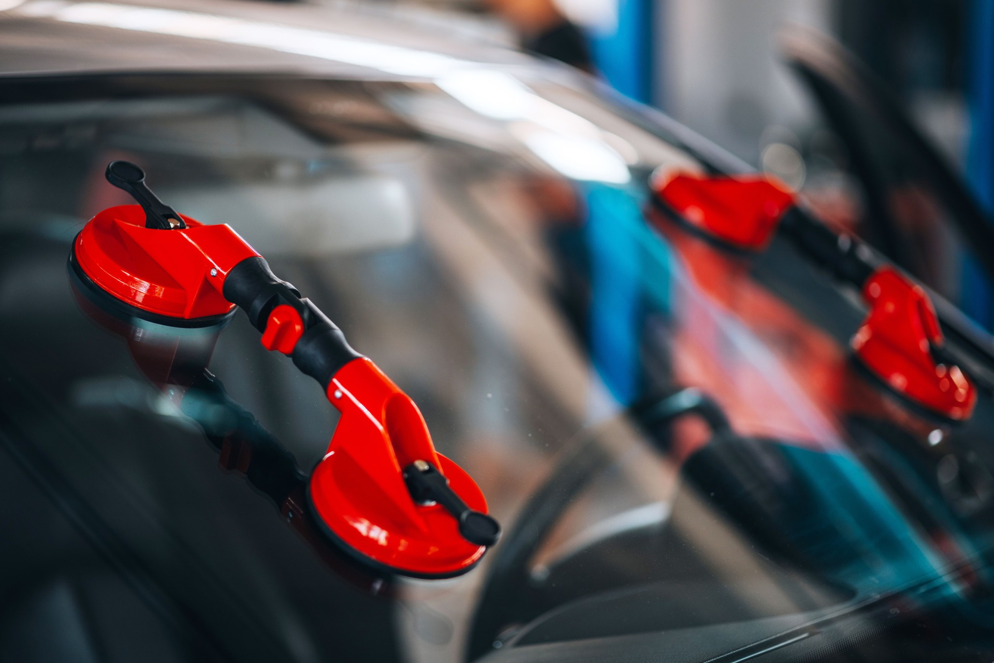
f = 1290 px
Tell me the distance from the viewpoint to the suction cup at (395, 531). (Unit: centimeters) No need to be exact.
Somewhere near 81 centimeters.
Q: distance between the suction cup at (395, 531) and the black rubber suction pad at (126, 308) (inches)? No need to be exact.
~10 inches
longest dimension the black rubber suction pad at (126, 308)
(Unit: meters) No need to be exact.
Around 0.11 meters long.
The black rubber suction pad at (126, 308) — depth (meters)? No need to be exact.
0.91 meters, roughly.
